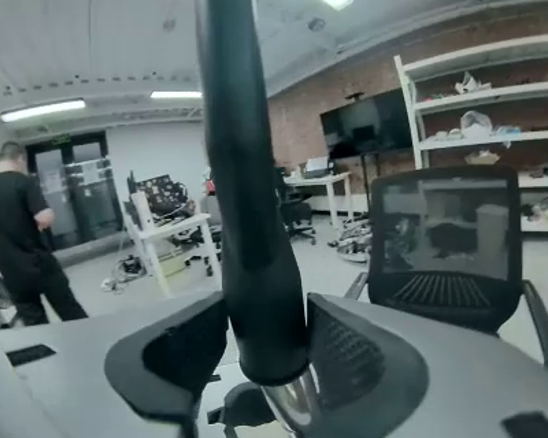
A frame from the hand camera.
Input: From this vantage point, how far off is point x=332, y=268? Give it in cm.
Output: 211.7 cm
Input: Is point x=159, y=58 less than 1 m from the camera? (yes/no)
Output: No
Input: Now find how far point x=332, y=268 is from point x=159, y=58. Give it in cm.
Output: 365.2 cm
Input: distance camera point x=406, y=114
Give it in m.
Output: 2.066 m
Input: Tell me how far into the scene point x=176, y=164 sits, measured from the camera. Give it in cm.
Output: 493.2 cm
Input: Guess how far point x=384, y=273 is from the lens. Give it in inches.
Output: 26.6 in
